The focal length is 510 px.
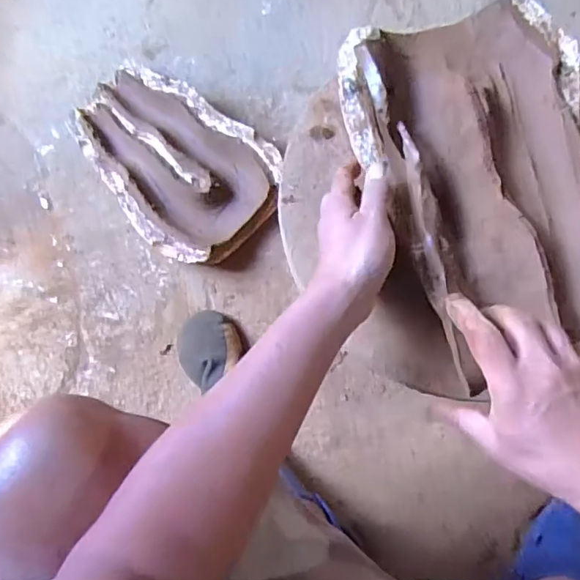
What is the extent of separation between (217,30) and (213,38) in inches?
0.60

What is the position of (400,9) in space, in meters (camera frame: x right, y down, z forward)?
(0.191, -0.482, 0.877)

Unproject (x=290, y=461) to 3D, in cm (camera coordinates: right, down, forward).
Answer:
(0.0, 25.1, 73.5)

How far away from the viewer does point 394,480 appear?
0.74 metres

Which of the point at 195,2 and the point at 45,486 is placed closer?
the point at 45,486

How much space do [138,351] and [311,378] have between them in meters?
0.49

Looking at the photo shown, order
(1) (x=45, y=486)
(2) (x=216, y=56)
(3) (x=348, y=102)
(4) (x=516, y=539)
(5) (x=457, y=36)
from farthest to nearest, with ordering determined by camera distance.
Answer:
(2) (x=216, y=56), (4) (x=516, y=539), (5) (x=457, y=36), (3) (x=348, y=102), (1) (x=45, y=486)

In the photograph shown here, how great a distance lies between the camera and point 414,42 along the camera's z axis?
0.51 metres

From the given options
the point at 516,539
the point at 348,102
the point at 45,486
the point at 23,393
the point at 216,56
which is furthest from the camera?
the point at 216,56

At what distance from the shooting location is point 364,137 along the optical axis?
46.2 cm

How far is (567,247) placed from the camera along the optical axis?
459 mm

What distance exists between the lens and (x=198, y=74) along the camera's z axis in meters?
0.86

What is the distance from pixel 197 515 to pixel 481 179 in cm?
37.1

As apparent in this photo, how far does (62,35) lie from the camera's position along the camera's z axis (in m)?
0.88

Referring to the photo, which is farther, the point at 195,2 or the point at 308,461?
the point at 195,2

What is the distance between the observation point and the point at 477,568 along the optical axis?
2.287ft

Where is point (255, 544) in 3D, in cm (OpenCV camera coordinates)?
(-2.8, 20.6, 40.6)

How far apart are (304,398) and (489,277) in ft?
0.68

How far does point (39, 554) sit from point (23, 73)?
824 millimetres

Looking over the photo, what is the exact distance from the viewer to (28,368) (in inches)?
31.01

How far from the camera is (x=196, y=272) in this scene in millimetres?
801

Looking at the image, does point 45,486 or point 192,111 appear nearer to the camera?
point 45,486

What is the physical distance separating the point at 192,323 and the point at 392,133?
1.410ft
